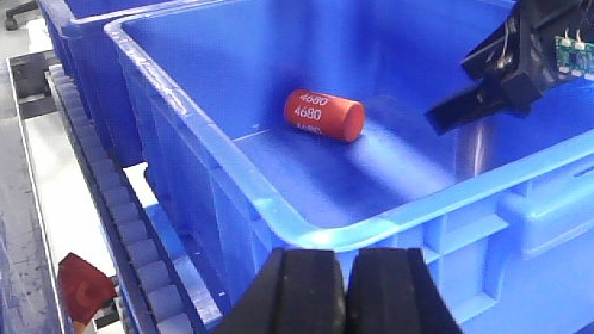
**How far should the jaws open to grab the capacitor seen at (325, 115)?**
Approx. 0.04 m

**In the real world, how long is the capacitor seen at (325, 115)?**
Approx. 0.09 m

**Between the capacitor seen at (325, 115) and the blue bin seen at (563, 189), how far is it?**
Approx. 0.36 m

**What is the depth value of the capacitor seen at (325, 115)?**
Approx. 0.63 m

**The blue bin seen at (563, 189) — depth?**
Approx. 0.29 m

